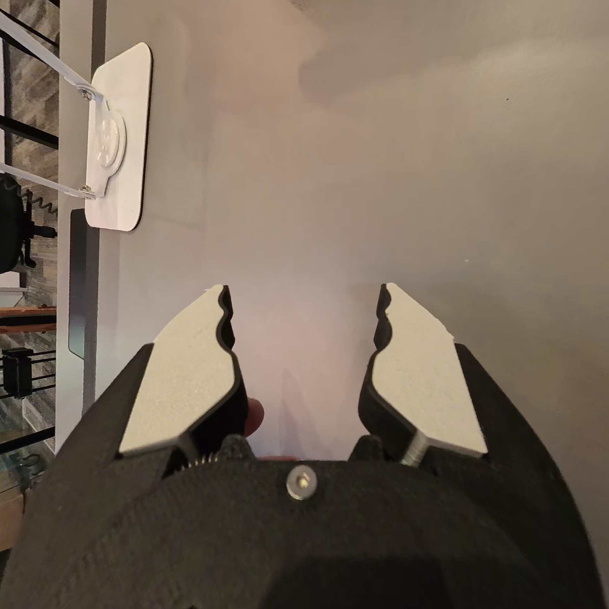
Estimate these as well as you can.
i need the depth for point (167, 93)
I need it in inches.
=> Maybe 11.7in.
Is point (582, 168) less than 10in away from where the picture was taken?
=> yes
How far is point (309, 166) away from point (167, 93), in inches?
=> Roughly 9.1in in a straight line.
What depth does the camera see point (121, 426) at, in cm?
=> The depth is 6.2cm.
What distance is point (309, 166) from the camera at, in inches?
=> Approximately 8.0in.
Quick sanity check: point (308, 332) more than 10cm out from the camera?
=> yes
